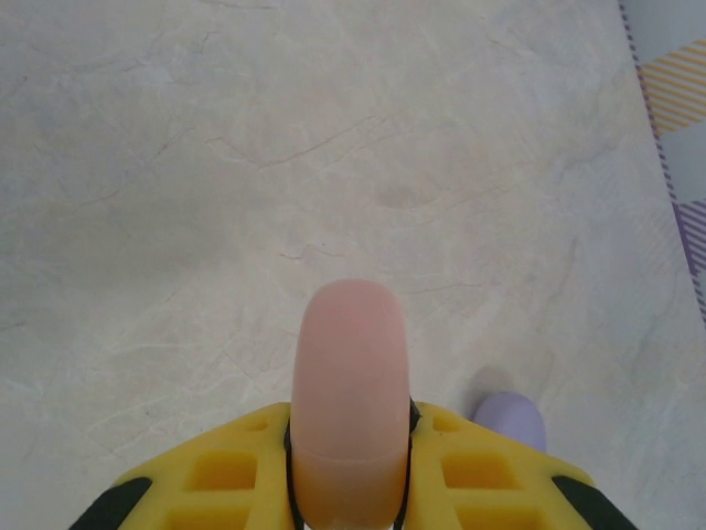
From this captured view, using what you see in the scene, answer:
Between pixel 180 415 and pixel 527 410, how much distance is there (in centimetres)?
17.4

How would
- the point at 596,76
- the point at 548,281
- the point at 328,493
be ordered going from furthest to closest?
1. the point at 596,76
2. the point at 548,281
3. the point at 328,493

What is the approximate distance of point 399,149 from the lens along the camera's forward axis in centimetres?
22.7

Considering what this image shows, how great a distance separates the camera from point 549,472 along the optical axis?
0.061 meters

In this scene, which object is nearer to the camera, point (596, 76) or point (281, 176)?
point (281, 176)

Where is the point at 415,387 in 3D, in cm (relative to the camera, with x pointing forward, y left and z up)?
(20.8, -3.3, -5.8)

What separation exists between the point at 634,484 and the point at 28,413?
0.390 meters

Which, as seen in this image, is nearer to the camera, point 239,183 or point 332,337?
point 332,337

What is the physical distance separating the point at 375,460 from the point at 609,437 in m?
0.327

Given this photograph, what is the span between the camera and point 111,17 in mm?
151

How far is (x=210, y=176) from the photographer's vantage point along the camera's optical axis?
163 millimetres

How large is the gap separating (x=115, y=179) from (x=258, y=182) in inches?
2.07

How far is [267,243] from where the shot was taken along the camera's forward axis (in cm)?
17.3

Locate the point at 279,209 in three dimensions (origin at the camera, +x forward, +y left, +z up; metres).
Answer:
(0.179, 0.028, 0.024)

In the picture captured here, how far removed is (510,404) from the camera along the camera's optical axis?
0.221m

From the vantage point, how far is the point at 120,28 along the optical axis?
0.498ft

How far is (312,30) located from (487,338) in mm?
185

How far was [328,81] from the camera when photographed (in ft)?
0.672

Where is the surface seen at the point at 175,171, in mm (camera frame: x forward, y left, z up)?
(156, 62, 34)

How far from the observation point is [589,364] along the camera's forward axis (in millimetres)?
311

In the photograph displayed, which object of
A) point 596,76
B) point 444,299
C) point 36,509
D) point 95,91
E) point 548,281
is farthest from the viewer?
point 596,76

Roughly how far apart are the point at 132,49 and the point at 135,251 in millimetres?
74
